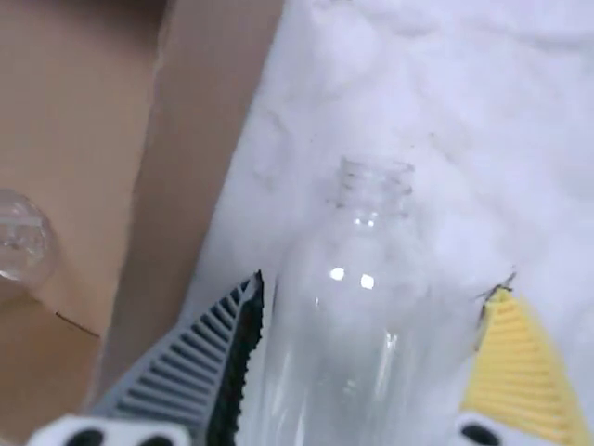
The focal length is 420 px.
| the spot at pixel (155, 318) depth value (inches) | 5.3 |
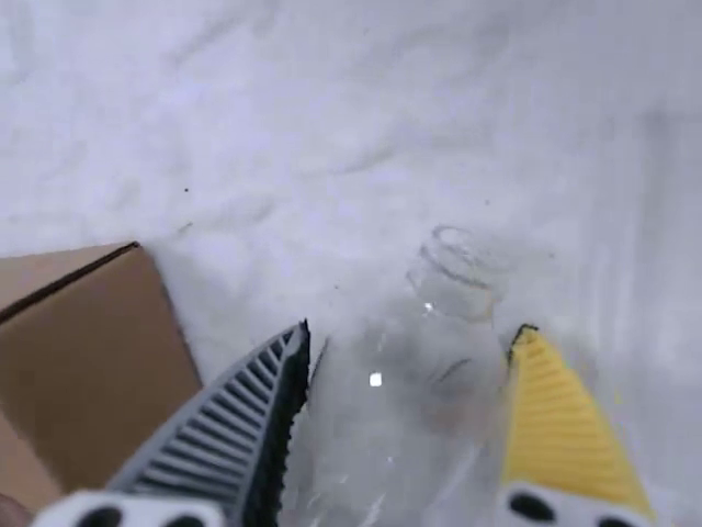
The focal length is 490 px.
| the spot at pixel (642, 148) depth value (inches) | 4.2 |
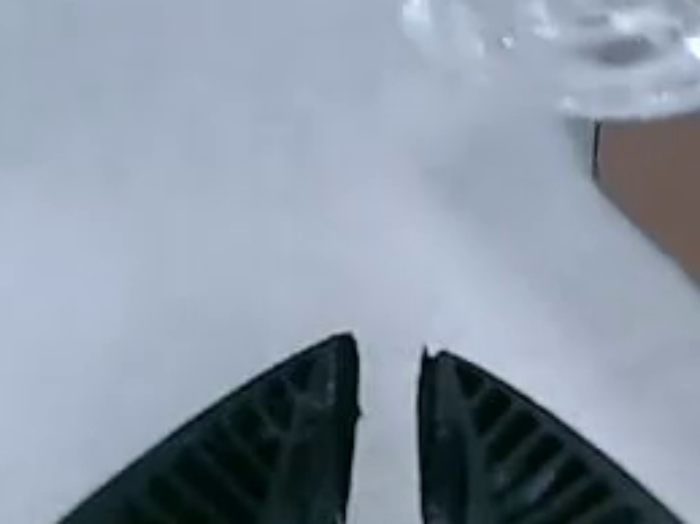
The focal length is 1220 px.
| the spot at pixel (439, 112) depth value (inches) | 12.8 |
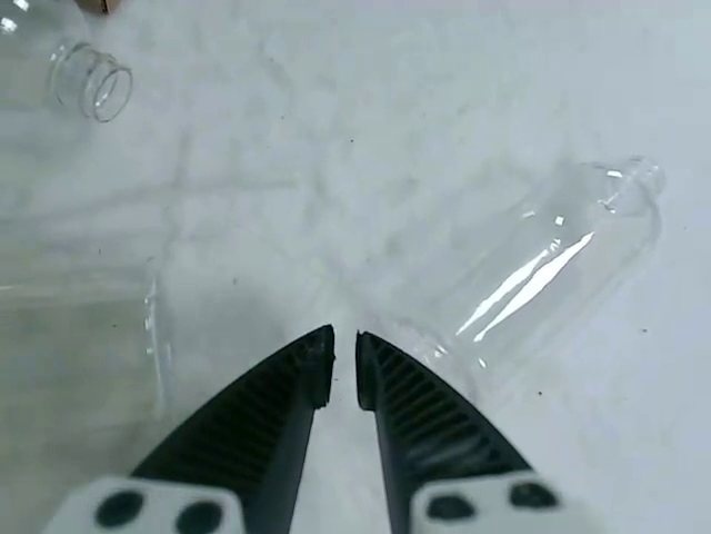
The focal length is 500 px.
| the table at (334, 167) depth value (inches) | 7.0 |
